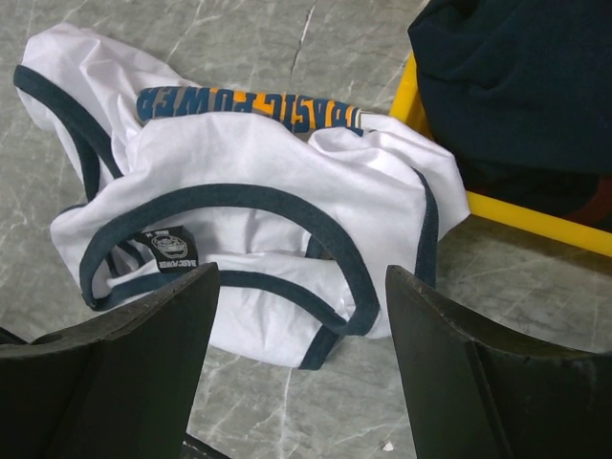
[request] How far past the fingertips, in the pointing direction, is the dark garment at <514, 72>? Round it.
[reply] 0.09 meters.
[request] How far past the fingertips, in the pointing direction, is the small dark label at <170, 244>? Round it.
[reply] 0.08 meters.
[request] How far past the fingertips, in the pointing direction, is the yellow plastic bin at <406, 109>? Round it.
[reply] 0.12 meters.
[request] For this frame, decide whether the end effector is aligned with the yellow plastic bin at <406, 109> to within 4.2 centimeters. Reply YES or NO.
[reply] NO.
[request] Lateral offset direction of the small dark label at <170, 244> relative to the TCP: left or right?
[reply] Left.
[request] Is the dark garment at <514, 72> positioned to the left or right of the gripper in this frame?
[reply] Right.
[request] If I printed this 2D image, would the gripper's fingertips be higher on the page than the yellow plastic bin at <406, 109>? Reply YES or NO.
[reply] NO.
